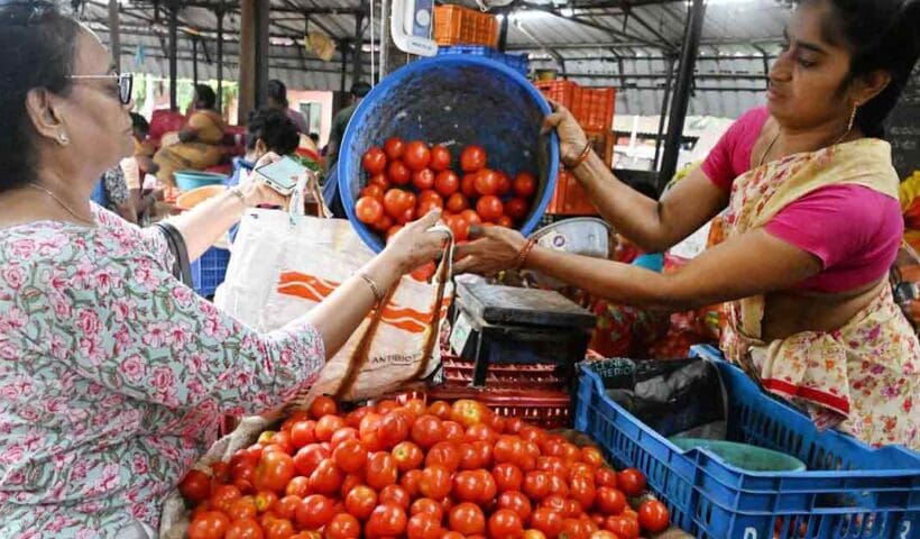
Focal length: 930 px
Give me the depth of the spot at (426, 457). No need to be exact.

roughly 5 ft

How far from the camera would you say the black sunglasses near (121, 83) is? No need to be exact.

roughly 5 ft

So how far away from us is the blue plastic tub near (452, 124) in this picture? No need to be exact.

roughly 7 ft

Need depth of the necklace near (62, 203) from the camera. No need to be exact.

roughly 5 ft

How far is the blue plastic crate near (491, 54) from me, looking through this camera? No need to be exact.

roughly 10 ft

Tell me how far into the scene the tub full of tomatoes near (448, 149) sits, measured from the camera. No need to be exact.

roughly 7 ft

